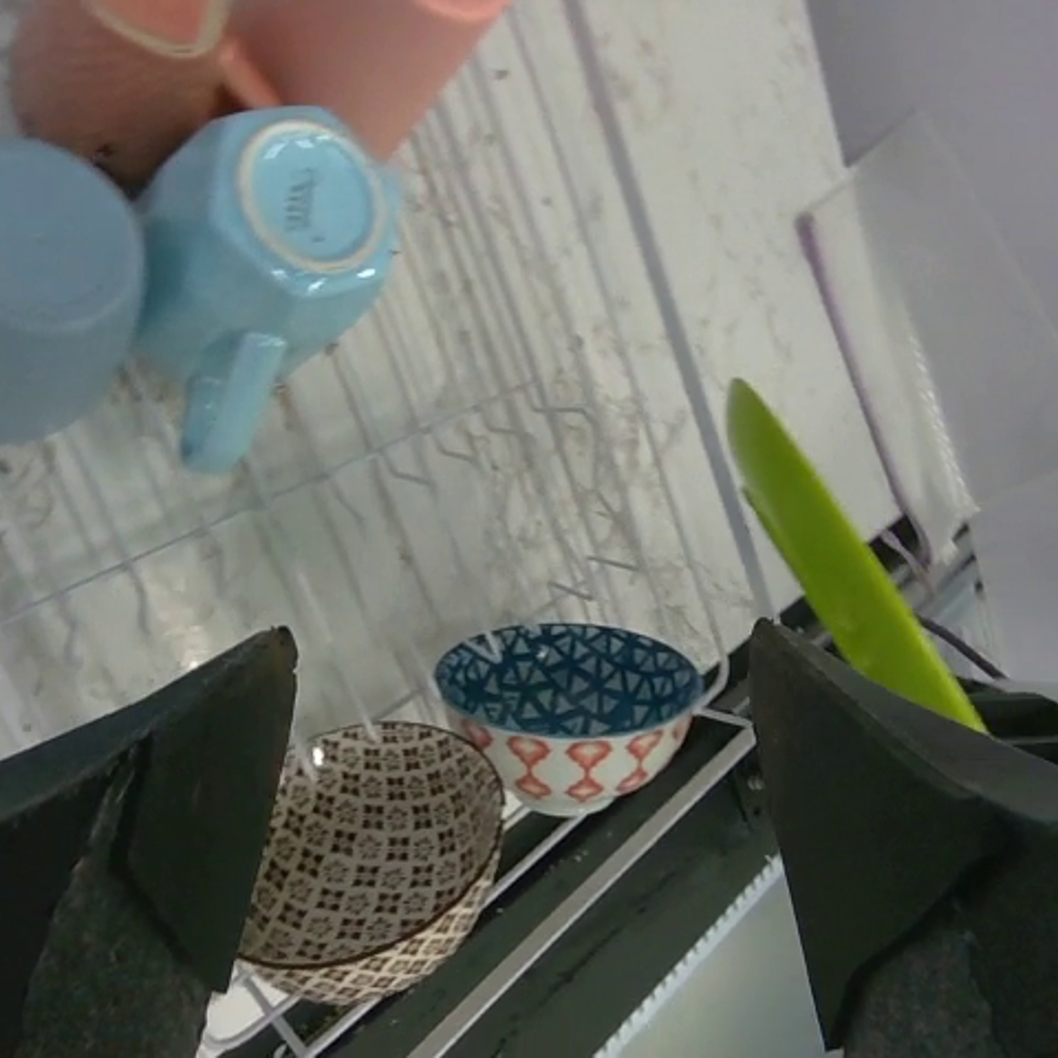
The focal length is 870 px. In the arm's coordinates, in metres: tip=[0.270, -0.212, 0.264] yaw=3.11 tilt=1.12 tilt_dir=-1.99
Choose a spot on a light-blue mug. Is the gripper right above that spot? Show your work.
Light-blue mug: at (274, 214)
Going straight down, the gripper lands at: (135, 630)
Offset right in the image ≈ -0.001 m
Offset up in the image ≈ 0.123 m
Image right, in the arm's axes = (cos(yaw), sin(yaw)) = (cos(3.11), sin(3.11)) = (-1.000, 0.032)
Image up, in the arm's axes = (-sin(yaw), cos(yaw)) = (-0.032, -1.000)
Move = offset right · image right + offset up · image up = -0.001 · (-1.000, 0.032) + 0.123 · (-0.032, -1.000) = (-0.003, -0.123) m
Goal = tip + move = (0.270, -0.212) + (-0.003, -0.123) = (0.267, -0.335) m
Distance to move = √((-0.003)² + (-0.123)²) = 0.123 m
Lined up (within 0.02 m)? 0.123 ≥ 0.02, so no
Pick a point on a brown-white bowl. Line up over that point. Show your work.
Brown-white bowl: at (375, 876)
Going straight down, the gripper lands at: (135, 630)
Offset right in the image ≈ 0.087 m
Offset up in the image ≈ -0.101 m
Image right, in the arm's axes = (cos(yaw), sin(yaw)) = (cos(3.11), sin(3.11)) = (-1.000, 0.032)
Image up, in the arm's axes = (-sin(yaw), cos(yaw)) = (-0.032, -1.000)
Move = offset right · image right + offset up · image up = 0.087 · (-1.000, 0.032) + (-0.101) · (-0.032, -1.000) = (-0.084, 0.104) m
Goal = tip + move = (0.270, -0.212) + (-0.084, 0.104) = (0.186, -0.108) m
Distance to move = √((-0.084)² + 0.104²) = 0.134 m
Already lined up (within 0.02 m)? 0.134 ≥ 0.02, so no
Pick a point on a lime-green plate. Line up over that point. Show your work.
Lime-green plate: at (851, 594)
Going straight down, the gripper lands at: (135, 630)
Offset right in the image ≈ 0.114 m
Offset up in the image ≈ 0.011 m
Image right, in the arm's axes = (cos(yaw), sin(yaw)) = (cos(3.11), sin(3.11)) = (-1.000, 0.032)
Image up, in the arm's axes = (-sin(yaw), cos(yaw)) = (-0.032, -1.000)
Move = offset right · image right + offset up · image up = 0.114 · (-1.000, 0.032) + 0.011 · (-0.032, -1.000) = (-0.114, -0.007) m
Goal = tip + move = (0.270, -0.212) + (-0.114, -0.007) = (0.156, -0.219) m
Distance to move = √((-0.114)² + (-0.007)²) = 0.114 m
Already lined up (within 0.02 m)? 0.114 ≥ 0.02, so no
